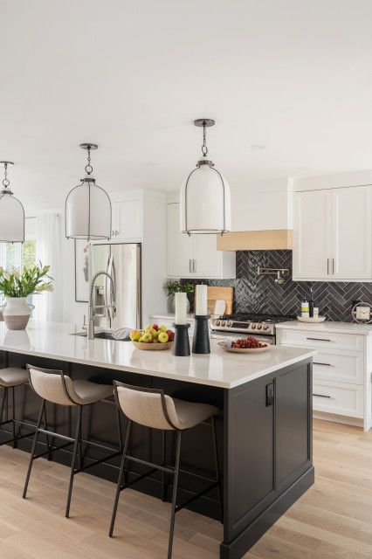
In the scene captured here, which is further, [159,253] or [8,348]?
[159,253]

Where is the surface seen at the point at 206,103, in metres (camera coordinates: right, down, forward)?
(0.12, -1.05, 2.88)

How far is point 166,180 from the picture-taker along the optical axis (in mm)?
5270

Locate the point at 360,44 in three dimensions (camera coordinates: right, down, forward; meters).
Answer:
(0.78, -1.04, 2.14)

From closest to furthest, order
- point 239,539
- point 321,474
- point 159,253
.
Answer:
point 239,539 → point 321,474 → point 159,253

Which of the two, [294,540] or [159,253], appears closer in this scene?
[294,540]

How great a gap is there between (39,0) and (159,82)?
874 mm

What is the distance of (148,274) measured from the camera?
586cm

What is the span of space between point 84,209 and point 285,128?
1578 millimetres

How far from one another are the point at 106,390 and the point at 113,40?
2.02 metres

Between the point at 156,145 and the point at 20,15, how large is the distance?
1975mm

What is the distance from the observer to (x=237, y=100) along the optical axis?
9.25 ft

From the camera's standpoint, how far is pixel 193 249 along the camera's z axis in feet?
19.3

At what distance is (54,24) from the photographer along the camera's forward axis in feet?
6.46

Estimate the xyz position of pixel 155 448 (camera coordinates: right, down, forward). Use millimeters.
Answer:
(-192, 1075, 3057)

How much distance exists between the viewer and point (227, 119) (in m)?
3.16

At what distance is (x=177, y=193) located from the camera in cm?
598

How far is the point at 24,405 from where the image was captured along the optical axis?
3904 mm

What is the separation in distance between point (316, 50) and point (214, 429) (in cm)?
204

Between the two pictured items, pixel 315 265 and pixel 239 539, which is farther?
pixel 315 265

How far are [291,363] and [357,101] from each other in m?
1.62

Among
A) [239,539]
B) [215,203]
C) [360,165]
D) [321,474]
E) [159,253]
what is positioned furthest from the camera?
[159,253]

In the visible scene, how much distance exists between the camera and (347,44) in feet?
6.99
